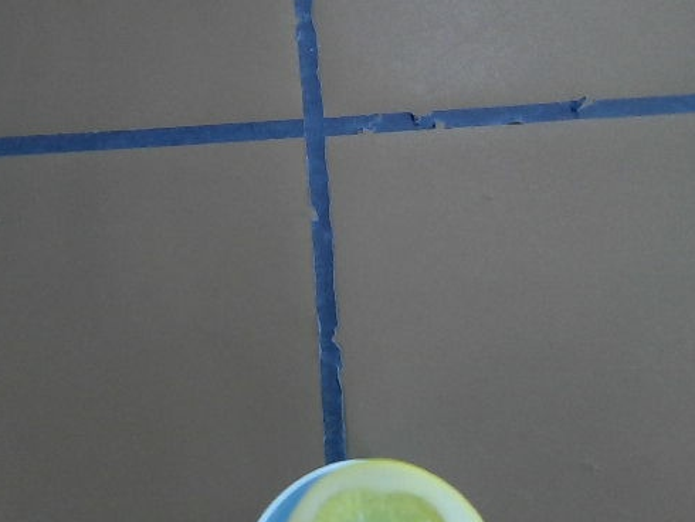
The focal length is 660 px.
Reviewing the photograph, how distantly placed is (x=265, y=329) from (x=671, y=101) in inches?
8.93

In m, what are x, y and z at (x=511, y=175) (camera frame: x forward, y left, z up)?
(0.314, -0.078, 0.041)

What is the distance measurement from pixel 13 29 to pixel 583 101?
0.288m

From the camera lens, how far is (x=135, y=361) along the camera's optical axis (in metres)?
0.288

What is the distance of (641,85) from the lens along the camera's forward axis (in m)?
0.328

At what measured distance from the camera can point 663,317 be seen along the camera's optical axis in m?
0.301

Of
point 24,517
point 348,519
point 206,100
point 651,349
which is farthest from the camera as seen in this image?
point 206,100

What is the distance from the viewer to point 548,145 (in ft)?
1.045

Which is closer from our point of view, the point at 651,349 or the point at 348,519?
the point at 348,519

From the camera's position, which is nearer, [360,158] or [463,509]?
[463,509]

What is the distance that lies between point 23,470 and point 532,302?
0.765 feet

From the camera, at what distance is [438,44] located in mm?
330

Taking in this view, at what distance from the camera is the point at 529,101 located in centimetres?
32.4

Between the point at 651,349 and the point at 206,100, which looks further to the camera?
the point at 206,100

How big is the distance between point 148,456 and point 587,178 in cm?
23.7

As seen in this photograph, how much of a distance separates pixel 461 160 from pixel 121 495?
0.700 ft

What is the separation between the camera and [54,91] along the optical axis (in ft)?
1.038

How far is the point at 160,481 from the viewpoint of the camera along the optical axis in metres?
0.276

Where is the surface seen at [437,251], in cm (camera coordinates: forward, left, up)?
(30.4, -4.1, 0.4)

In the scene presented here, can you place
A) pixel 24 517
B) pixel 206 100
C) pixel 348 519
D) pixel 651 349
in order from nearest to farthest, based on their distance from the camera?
pixel 348 519 < pixel 24 517 < pixel 651 349 < pixel 206 100

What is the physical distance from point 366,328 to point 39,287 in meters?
0.150

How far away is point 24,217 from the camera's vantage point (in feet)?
0.988

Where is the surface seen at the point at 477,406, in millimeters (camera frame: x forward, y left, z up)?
(288, -56, -63)
